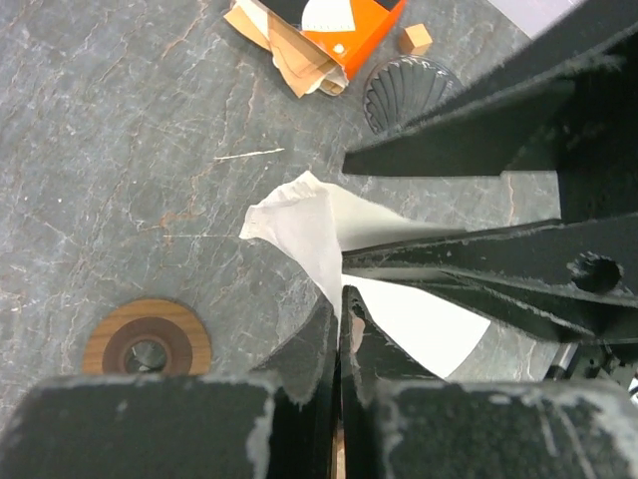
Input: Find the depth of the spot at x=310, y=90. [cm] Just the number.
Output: 44.4
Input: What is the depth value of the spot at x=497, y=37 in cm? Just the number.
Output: 53.5
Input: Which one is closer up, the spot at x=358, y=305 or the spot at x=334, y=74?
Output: spot at x=358, y=305
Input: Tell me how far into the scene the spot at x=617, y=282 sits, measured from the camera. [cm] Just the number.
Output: 8.3
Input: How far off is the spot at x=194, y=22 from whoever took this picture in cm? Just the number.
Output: 45.3
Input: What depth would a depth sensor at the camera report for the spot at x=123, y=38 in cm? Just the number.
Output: 43.4
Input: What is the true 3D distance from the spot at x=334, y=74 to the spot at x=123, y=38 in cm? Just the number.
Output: 21.1
